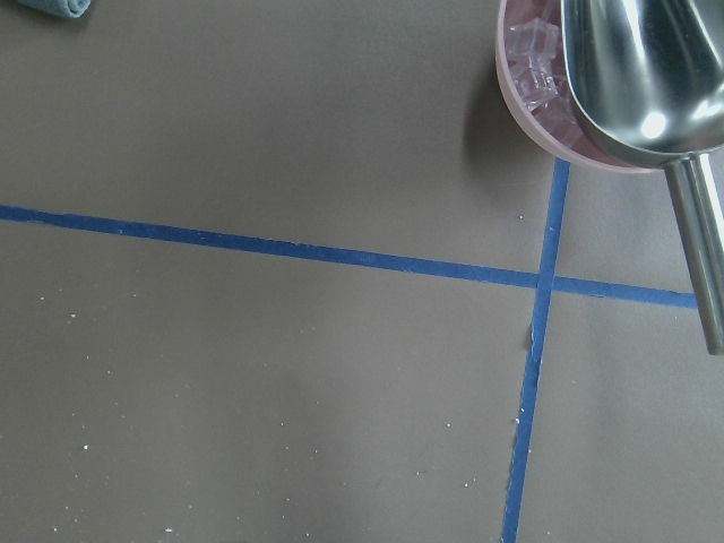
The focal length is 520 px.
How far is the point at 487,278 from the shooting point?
13.83 inches

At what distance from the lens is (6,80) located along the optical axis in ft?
1.153

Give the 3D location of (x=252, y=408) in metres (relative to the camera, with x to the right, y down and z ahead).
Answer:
(-0.075, 0.095, 0.356)

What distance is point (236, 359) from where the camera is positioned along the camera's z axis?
355 millimetres

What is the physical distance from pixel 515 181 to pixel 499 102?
5.4cm

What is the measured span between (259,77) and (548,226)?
217 mm

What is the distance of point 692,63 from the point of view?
0.262 meters

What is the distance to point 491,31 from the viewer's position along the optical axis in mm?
347

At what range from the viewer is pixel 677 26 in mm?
265

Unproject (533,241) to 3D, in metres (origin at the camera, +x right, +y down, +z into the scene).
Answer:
(0.114, -0.019, 0.351)

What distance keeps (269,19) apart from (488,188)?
0.184 m

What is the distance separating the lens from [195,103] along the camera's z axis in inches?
13.80

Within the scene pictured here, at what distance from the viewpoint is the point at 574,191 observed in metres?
0.349

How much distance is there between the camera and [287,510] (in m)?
0.357

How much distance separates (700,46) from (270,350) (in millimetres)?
301

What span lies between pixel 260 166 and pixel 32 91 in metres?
0.163

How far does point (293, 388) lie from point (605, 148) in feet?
0.785

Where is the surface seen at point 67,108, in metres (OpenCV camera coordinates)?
(-0.199, -0.109, 0.351)
